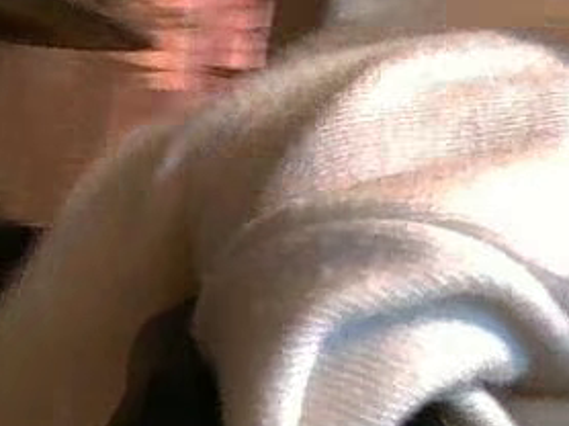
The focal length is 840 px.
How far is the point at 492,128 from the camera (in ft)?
0.239

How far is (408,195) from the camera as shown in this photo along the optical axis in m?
0.063

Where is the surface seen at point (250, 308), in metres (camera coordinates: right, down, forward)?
(-0.003, 0.007, 0.064)

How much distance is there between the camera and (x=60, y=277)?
0.346 ft

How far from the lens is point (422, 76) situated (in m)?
0.076

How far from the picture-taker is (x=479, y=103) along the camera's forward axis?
74mm

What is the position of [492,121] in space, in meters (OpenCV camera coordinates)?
(0.017, -0.008, 0.073)

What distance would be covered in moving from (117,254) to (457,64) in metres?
0.046

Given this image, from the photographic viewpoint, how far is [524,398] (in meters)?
0.073

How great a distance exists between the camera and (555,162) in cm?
7.0

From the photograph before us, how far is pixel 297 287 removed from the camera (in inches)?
2.37

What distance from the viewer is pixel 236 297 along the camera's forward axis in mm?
66

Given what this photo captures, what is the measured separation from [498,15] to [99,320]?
57 millimetres

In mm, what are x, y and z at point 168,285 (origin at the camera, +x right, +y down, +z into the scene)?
(-13, 8, 92)

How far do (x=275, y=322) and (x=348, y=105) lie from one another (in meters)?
0.023

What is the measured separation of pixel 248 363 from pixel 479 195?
2.2 cm

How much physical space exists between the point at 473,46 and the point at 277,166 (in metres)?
0.022
